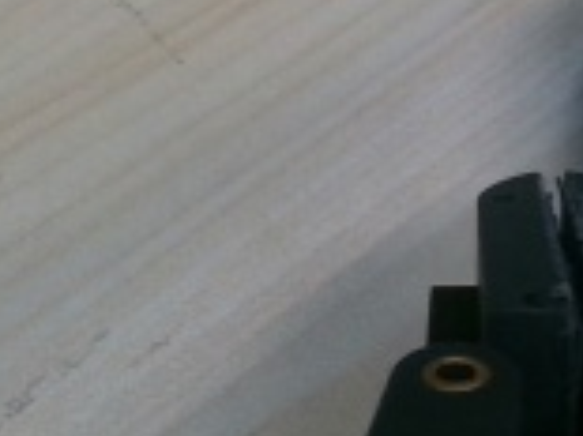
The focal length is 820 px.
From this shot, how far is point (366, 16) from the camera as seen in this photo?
0.146 metres

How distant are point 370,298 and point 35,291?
49 millimetres

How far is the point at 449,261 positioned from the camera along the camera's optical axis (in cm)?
12.6

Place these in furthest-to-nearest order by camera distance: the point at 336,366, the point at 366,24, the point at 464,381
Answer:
the point at 366,24 > the point at 336,366 > the point at 464,381

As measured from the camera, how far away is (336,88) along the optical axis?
0.462 feet

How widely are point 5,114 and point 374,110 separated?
0.060 metres

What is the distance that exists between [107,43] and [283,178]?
0.133ft

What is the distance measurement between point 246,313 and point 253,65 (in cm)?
4.4

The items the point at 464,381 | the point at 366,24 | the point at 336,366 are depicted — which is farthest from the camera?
the point at 366,24

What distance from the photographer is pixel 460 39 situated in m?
0.142

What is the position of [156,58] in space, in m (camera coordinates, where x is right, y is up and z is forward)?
(-0.022, 0.027, 0.147)

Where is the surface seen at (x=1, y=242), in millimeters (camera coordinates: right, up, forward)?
(-43, -4, 137)

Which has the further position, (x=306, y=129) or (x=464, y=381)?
(x=306, y=129)

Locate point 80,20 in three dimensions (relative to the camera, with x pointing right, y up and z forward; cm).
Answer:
(-3.5, 3.4, 15.2)

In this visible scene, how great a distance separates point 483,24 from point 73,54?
7.1 centimetres

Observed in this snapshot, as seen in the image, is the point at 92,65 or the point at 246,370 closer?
the point at 246,370

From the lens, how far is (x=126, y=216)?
0.136 m

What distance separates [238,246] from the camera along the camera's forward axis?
5.19 inches

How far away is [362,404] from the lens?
0.120m

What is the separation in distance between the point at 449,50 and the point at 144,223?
0.191 feet

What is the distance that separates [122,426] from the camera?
12.4cm

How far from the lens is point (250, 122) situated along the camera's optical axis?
14.0 centimetres

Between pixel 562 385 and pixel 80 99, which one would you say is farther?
pixel 80 99
